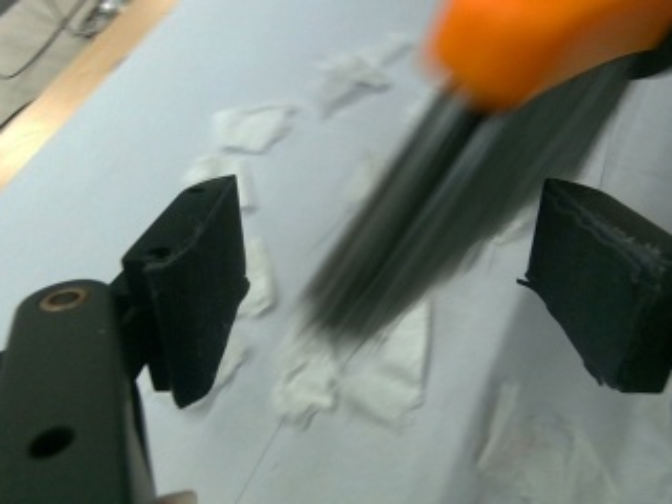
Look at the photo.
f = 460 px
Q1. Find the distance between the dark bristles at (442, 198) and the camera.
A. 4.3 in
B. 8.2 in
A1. A. 4.3 in

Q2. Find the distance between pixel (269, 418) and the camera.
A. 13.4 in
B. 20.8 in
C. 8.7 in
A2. C. 8.7 in

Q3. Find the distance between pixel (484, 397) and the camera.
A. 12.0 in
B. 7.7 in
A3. B. 7.7 in

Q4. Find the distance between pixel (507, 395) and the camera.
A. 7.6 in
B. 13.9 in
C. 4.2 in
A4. A. 7.6 in

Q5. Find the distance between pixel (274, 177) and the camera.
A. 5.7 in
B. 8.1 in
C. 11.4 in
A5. C. 11.4 in

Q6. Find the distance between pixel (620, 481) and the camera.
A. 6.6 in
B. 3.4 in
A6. A. 6.6 in

